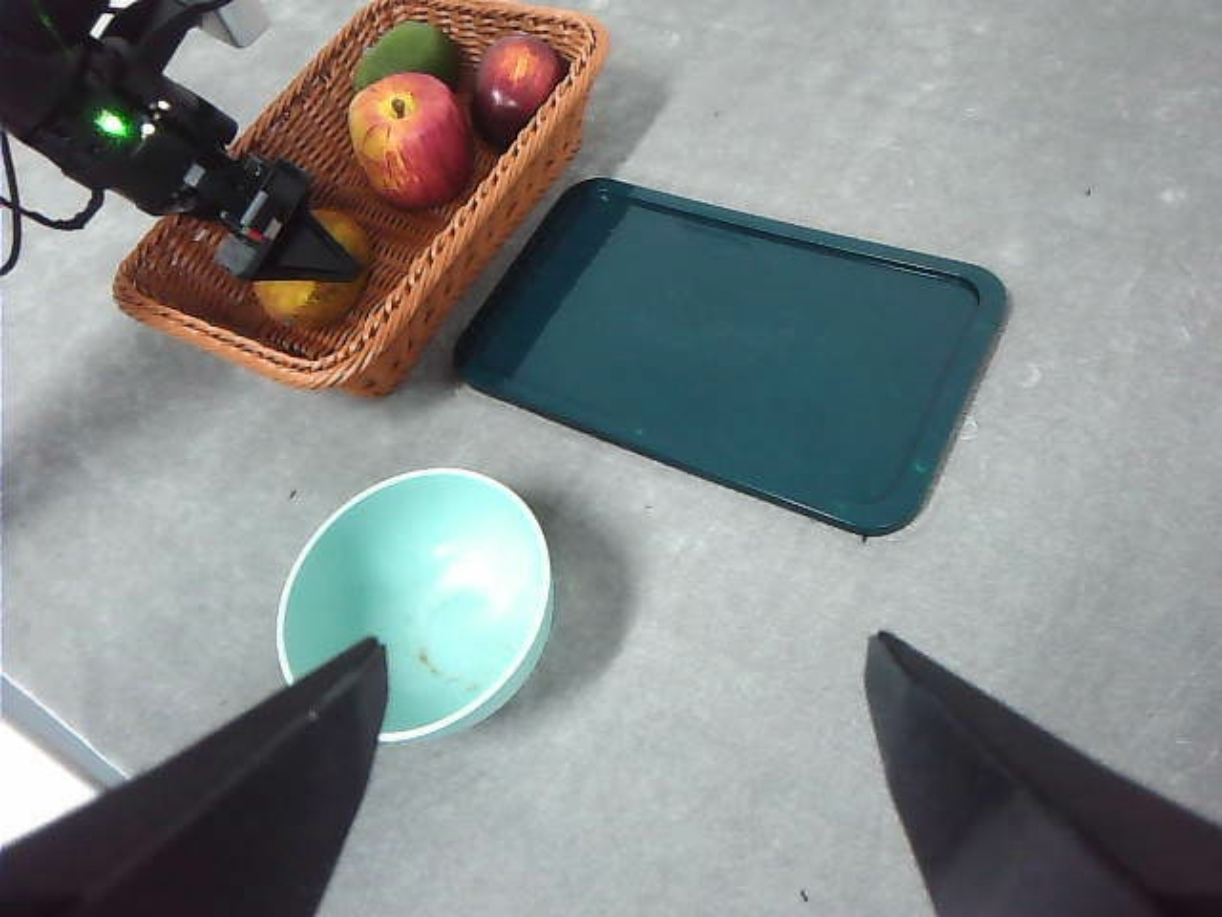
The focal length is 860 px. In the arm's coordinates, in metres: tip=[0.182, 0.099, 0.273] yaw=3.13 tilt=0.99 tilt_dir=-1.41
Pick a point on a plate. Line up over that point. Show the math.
Plate: pixel (737, 346)
Spot straight below the gripper: (782, 902)
Offset right in the picture ≈ 0.002 m
Offset up in the picture ≈ 0.260 m
Picture right, in the arm's axes = (cos(yaw), sin(yaw)) = (cos(3.13), sin(3.13)) = (-1.000, 0.012)
Picture up, in the arm's axes = (-sin(yaw), cos(yaw)) = (-0.012, -1.000)
Move = offset right · picture right + offset up · picture up = 0.002 · (-1.000, 0.012) + 0.260 · (-0.012, -1.000) = (-0.005, -0.260) m
Target = tip + move = (0.182, 0.099) + (-0.005, -0.260) = (0.177, -0.161) m
Length of the move = √((-0.005)² + (-0.260)²) = 0.260 m
Lined up to begin with (within 0.02 m)? 0.260 ≥ 0.02, so no
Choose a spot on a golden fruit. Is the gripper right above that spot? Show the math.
Golden fruit: pixel (314, 285)
Spot straight below the gripper: (782, 902)
Offset right in the picture ≈ -0.228 m
Offset up in the picture ≈ 0.305 m
Picture right, in the arm's axes = (cos(yaw), sin(yaw)) = (cos(3.13), sin(3.13)) = (-1.000, 0.012)
Picture up, in the arm's axes = (-sin(yaw), cos(yaw)) = (-0.012, -1.000)
Move = offset right · picture right + offset up · picture up = -0.228 · (-1.000, 0.012) + 0.305 · (-0.012, -1.000) = (0.224, -0.308) m
Target = tip + move = (0.182, 0.099) + (0.224, -0.308) = (0.406, -0.209) m
Length of the move = √(0.224² + (-0.308)²) = 0.381 m
Lined up (within 0.02 m)? 0.381 ≥ 0.02, so no
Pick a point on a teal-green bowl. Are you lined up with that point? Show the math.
Teal-green bowl: pixel (419, 598)
Spot straight below the gripper: (782, 902)
Offset right in the picture ≈ -0.163 m
Offset up in the picture ≈ 0.133 m
Picture right, in the arm's axes = (cos(yaw), sin(yaw)) = (cos(3.13), sin(3.13)) = (-1.000, 0.012)
Picture up, in the arm's axes = (-sin(yaw), cos(yaw)) = (-0.012, -1.000)
Move = offset right · picture right + offset up · picture up = -0.163 · (-1.000, 0.012) + 0.133 · (-0.012, -1.000) = (0.161, -0.135) m
Target = tip + move = (0.182, 0.099) + (0.161, -0.135) = (0.343, -0.036) m
Length of the move = √(0.161² + (-0.135)²) = 0.210 m
Lined up (within 0.02 m)? 0.210 ≥ 0.02, so no
